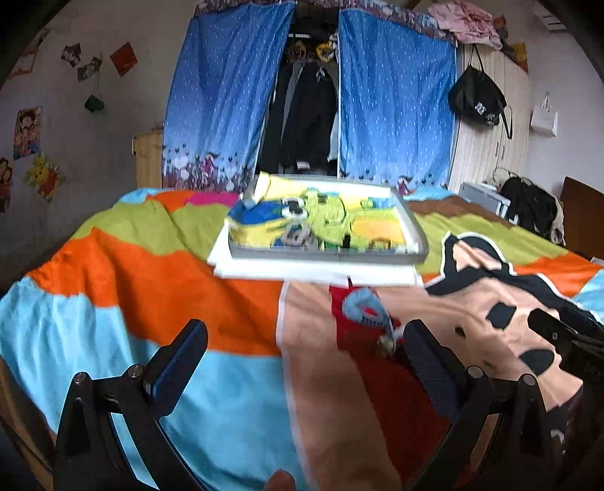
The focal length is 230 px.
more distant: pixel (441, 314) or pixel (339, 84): Pixel (339, 84)
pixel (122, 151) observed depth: 162.4cm
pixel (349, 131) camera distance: 101.9cm
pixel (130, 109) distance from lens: 150.5cm
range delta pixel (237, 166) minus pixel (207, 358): 89.7cm
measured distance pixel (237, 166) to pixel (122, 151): 166.4cm
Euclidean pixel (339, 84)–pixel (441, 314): 110.6cm
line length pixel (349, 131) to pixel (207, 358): 113.0cm
